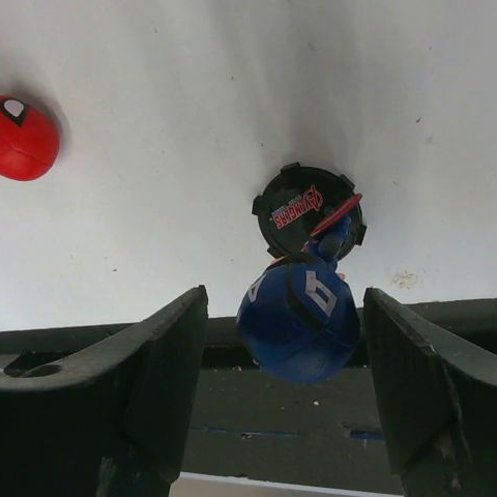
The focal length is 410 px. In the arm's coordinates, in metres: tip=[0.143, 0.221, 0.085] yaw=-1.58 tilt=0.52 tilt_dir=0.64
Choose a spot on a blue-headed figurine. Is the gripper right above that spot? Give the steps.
Blue-headed figurine: pixel (299, 319)
Spot straight below the gripper: (285, 297)
Gap right in the picture: about 0.013 m
Gap up in the picture: about 0.008 m (as if seen from straight overhead; perspective puts the point's pixel below the landing spot)
Picture right, in the arm's axes = (cos(yaw), sin(yaw)) = (cos(-1.58), sin(-1.58)) = (-0.009, -1.000)
Picture up, in the arm's axes = (-sin(yaw), cos(yaw)) = (1.000, -0.009)
Move = gap right * picture right + gap up * picture up = 0.013 * (-0.009, -1.000) + 0.008 * (1.000, -0.009) = (0.008, -0.013) m
Target = tip + move = (0.143, 0.221) + (0.008, -0.013) = (0.151, 0.208) m
Length of the move = sqrt(0.008^2 + (-0.013)^2) = 0.015 m
Lined up (within 0.02 m)? 0.015 < 0.02, so yes
